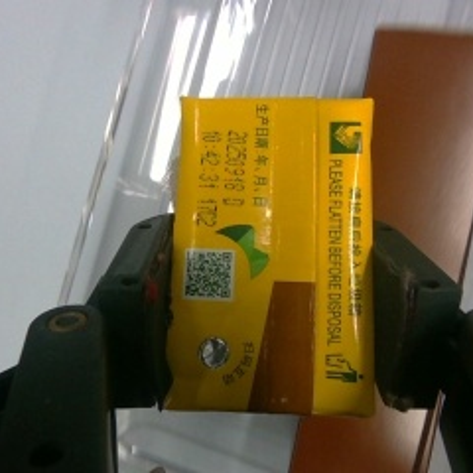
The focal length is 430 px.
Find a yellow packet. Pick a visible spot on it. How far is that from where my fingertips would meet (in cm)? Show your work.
Where the fingertips would meet: pixel (259, 261), depth: about 11.2 cm
Yellow packet: pixel (270, 349), depth: about 8.9 cm
Forward = object depth - fingertip depth = 8.9 - 11.2 = -2.3 cm
Right of the fingertips: about 0.0 cm
Down from the fingertips: about 1.7 cm
Distance = sqrt(forward^2 + right^2 + down^2) = sqrt((-2.3)^2 + 0.0^2 + 1.7^2) = 2.9 cm
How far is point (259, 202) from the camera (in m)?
0.092
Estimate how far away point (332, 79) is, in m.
0.233
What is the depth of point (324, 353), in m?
0.088
